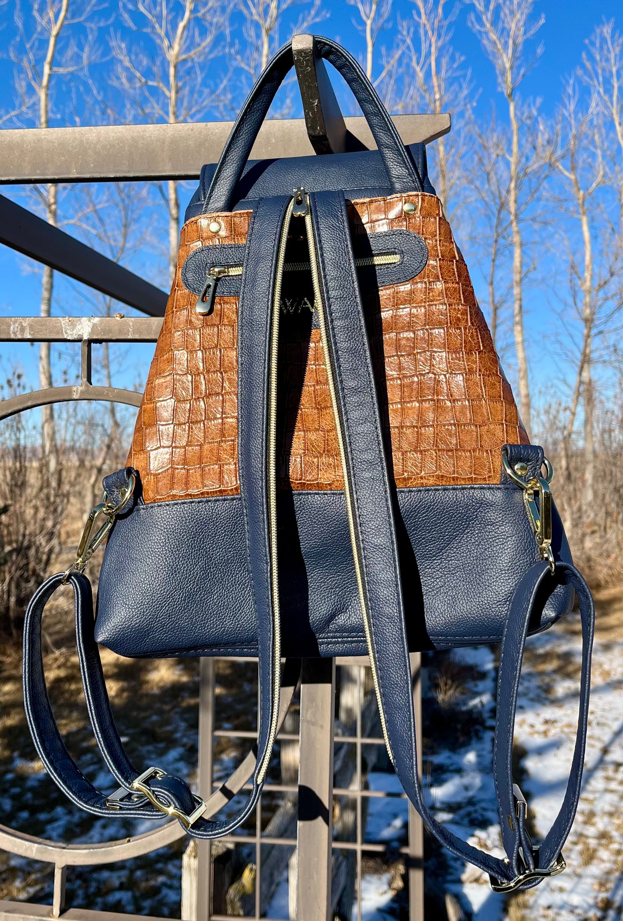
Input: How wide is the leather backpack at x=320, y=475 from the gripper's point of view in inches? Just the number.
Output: 12.2
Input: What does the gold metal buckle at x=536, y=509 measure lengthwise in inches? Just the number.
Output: 3.5
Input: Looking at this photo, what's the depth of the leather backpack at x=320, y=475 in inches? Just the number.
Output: 23.4
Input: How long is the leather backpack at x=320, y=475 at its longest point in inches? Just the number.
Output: 22.5
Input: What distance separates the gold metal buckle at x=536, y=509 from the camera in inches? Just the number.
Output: 22.5
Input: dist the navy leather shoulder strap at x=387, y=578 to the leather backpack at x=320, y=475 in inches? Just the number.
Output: 3.5
